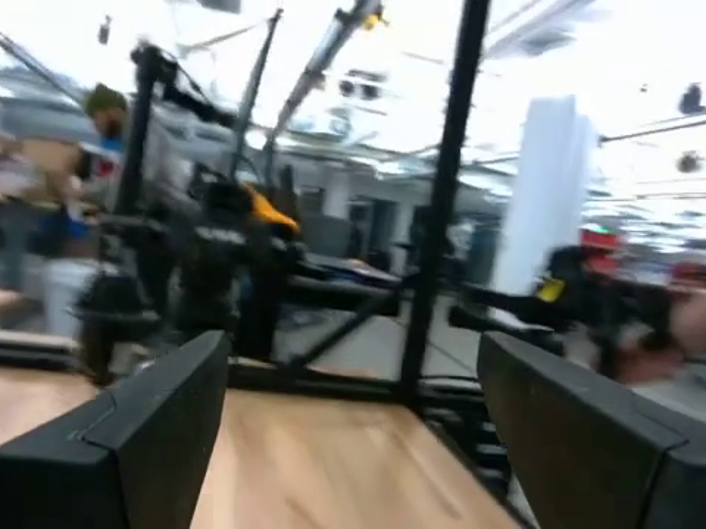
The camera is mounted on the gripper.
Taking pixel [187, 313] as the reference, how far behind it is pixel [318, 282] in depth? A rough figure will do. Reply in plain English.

That's about 421 mm.

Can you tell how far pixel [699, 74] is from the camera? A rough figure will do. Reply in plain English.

Looks like 3290 mm.

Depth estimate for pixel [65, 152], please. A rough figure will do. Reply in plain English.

Approximately 2615 mm.

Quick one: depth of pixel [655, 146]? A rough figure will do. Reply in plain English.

Looks like 3489 mm.

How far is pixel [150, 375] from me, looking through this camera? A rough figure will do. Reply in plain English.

Pixel [150, 375] sits about 78 mm away.

